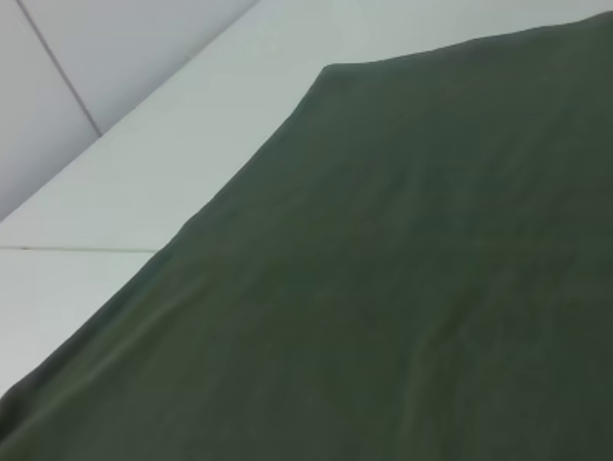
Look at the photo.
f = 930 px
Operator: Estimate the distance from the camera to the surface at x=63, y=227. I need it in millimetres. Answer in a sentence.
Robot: The depth is 768 millimeters.
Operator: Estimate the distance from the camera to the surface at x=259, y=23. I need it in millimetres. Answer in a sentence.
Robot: The depth is 993 millimeters.
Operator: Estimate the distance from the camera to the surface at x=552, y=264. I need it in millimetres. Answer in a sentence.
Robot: The depth is 443 millimeters.
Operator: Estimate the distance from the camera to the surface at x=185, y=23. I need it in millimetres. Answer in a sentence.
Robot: The depth is 1010 millimeters.
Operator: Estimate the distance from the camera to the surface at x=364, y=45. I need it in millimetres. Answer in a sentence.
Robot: The depth is 800 millimeters.
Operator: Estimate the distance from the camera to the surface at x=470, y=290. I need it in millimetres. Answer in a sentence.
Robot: The depth is 452 millimeters.
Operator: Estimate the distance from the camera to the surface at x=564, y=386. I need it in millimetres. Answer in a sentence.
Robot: Its depth is about 375 millimeters.
